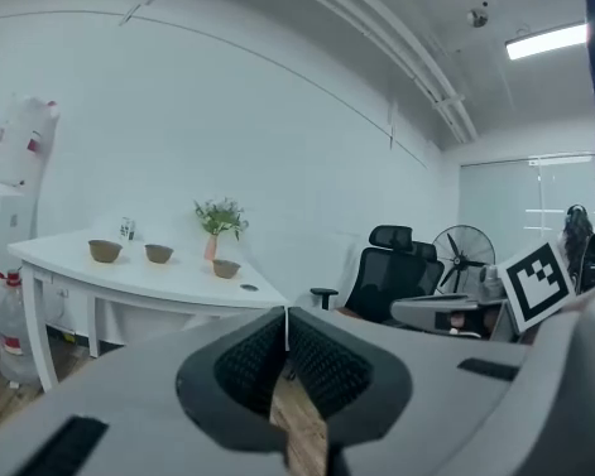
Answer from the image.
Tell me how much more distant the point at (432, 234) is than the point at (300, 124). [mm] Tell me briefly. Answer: My estimate is 1135 mm.
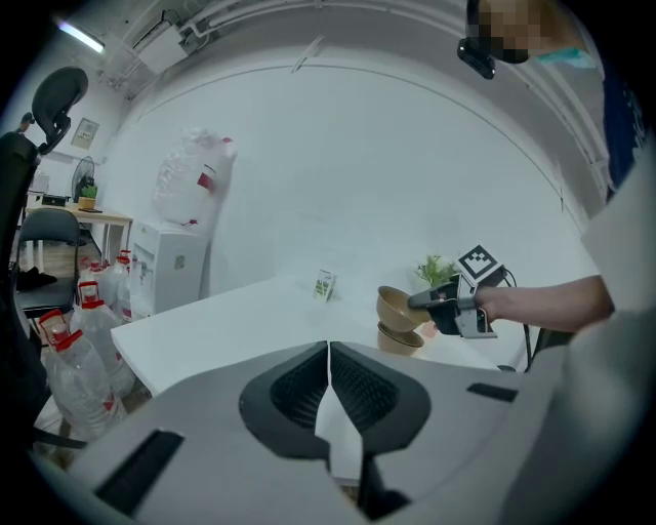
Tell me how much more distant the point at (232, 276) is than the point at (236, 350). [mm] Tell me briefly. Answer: My estimate is 504 mm.
